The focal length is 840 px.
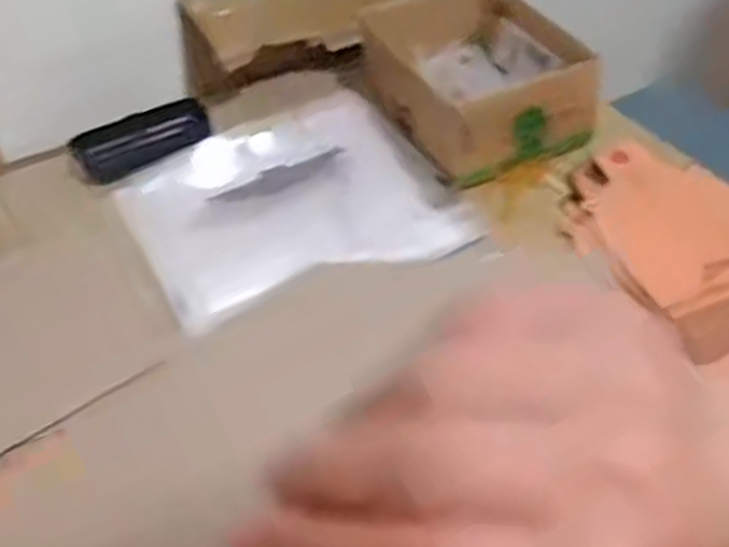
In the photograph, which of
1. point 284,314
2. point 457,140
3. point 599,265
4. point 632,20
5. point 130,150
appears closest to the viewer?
point 284,314

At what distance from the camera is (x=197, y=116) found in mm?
722

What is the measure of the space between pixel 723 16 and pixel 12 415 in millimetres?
1252

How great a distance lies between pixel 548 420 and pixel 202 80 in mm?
687

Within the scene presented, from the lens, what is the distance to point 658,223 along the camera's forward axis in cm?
56.8

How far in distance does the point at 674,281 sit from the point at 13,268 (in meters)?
0.470

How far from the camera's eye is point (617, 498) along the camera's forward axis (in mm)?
154

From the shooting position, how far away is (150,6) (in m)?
0.757

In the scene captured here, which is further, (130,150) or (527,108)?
(130,150)

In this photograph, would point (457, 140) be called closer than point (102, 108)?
Yes

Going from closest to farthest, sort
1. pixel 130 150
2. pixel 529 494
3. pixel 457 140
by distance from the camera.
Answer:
1. pixel 529 494
2. pixel 457 140
3. pixel 130 150

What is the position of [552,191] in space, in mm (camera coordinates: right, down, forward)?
(141, -61, 621)

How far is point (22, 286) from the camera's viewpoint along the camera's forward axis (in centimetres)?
61.9

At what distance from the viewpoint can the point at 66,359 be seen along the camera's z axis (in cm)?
55.2

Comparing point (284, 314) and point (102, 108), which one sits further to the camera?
point (102, 108)

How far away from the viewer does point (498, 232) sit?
0.597 m

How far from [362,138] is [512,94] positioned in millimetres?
123

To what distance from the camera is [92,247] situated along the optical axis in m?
0.637

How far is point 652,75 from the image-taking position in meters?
1.529

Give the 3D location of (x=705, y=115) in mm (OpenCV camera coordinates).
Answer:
(618, -284, 1495)

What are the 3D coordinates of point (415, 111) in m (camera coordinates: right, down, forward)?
(0.040, -0.123, 0.653)

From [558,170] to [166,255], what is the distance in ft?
0.979

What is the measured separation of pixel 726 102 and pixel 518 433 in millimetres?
1461
